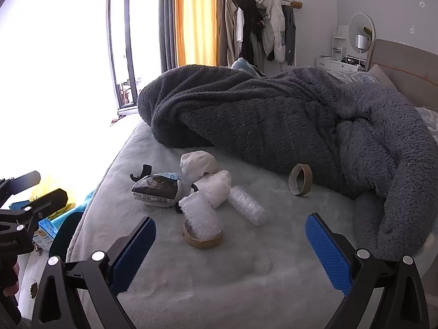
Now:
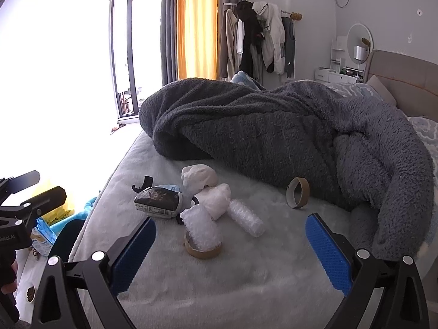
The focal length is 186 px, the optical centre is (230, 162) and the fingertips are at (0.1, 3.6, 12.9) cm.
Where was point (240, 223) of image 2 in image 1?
[242, 211]
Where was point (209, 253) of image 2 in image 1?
[209, 242]
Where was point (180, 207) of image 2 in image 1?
[179, 195]
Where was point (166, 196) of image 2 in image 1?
[165, 184]
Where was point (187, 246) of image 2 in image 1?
[187, 235]
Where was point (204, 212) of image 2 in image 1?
[204, 199]
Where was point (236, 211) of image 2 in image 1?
[237, 199]
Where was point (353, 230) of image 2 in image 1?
[357, 220]
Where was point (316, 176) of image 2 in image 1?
[320, 162]
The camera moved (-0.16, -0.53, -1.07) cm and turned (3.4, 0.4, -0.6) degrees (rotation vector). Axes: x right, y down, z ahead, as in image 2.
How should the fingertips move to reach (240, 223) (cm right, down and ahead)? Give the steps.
In image 1: (242, 211)
Lens distortion: small
Corrected for the turn = (242, 211) rotated by (-3.4, -0.4, 0.6) degrees = (240, 223)
Disparity in x = 240 - 240 = 0 px, too small to triangulate
Estimated depth ≈ 25.9 cm
Right of the camera ≈ 1.5 cm
Down from the camera ≈ 8.8 cm
Offset = (right, down, depth) - fingertips = (1.5, 8.8, 25.9) - (0.1, 3.6, 12.9) = (1.4, 5.2, 13.0) cm
Between the fingers? no
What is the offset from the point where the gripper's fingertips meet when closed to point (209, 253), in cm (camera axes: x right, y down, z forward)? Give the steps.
In image 1: (209, 242)
Lens distortion: small
Corrected for the turn = (209, 242) rotated by (-3.4, -0.4, 0.6) degrees = (206, 255)
Disparity in x = 206 - 209 = -3 px, too small to triangulate
Estimated depth ≈ 22.1 cm
Right of the camera ≈ -2.7 cm
Down from the camera ≈ 11.8 cm
Offset = (right, down, depth) - fingertips = (-2.7, 11.8, 22.1) - (0.1, 3.6, 12.9) = (-2.8, 8.2, 9.2) cm
Between the fingers? no
